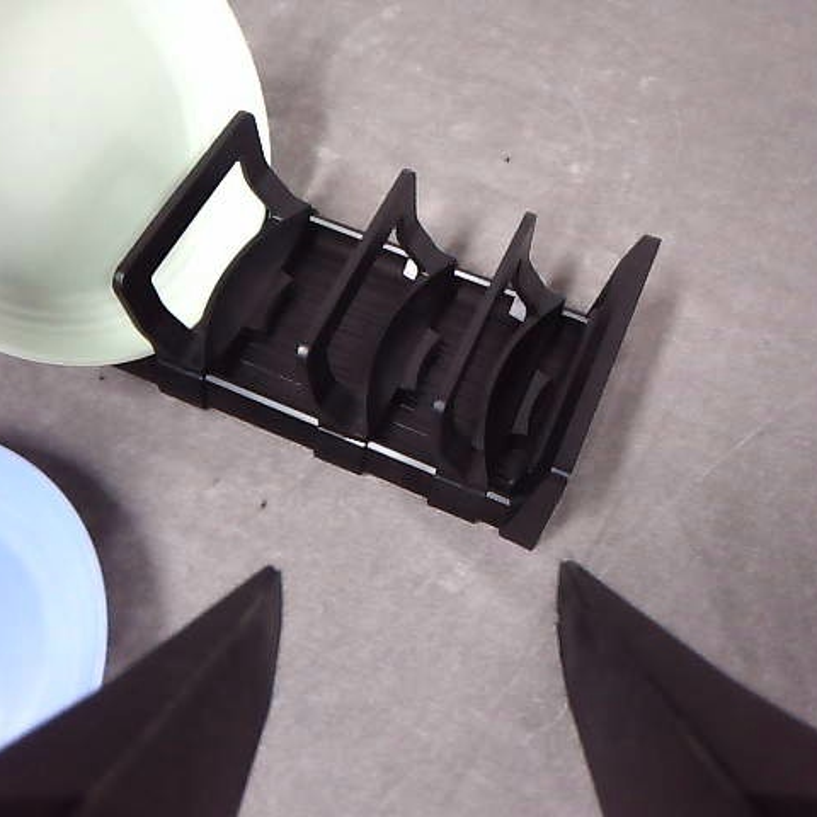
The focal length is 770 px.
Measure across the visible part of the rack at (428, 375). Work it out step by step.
Real size ~ 18.9 cm
Opposite edges: (154, 218), (599, 396)
Size in pixels = sqrt((599 - 154)**2 + (396 - 218)**2) = 479 px
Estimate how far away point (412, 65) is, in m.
0.472
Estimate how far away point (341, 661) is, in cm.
31.0
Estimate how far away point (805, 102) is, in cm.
46.5
